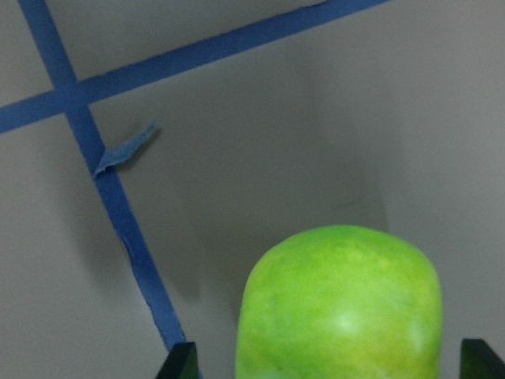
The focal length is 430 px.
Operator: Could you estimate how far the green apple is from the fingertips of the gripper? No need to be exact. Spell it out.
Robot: three centimetres
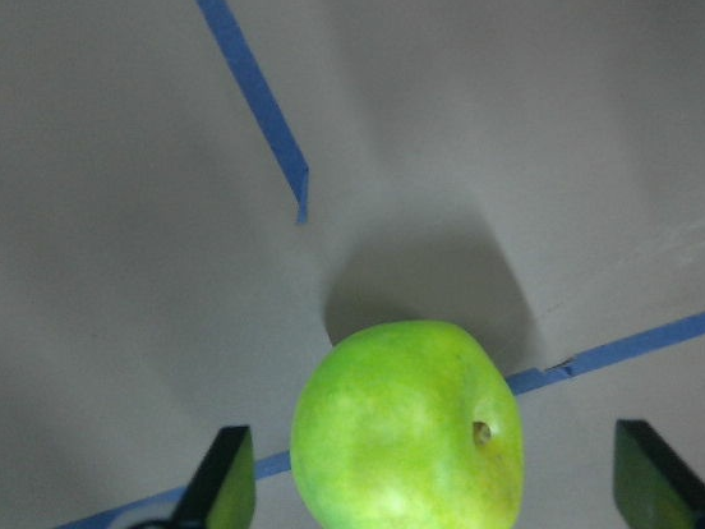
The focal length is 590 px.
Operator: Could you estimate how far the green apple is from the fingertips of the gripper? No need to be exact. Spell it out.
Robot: three centimetres
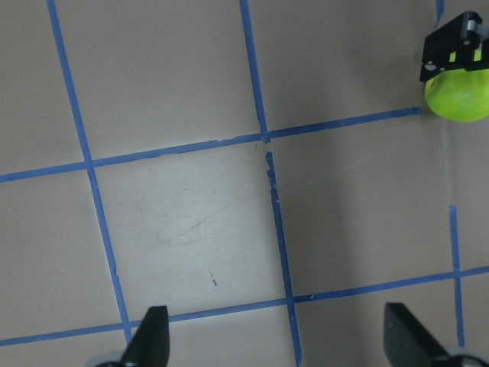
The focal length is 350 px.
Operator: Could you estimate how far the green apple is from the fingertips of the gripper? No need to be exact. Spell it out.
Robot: thirty-seven centimetres
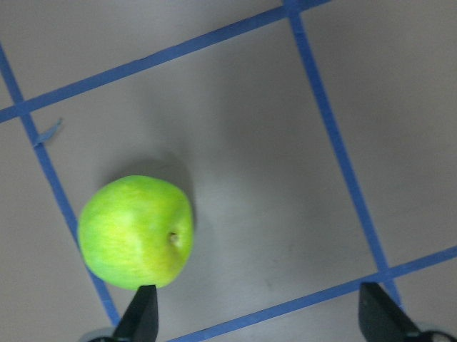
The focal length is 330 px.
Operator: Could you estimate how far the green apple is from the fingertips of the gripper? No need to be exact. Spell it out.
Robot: ten centimetres
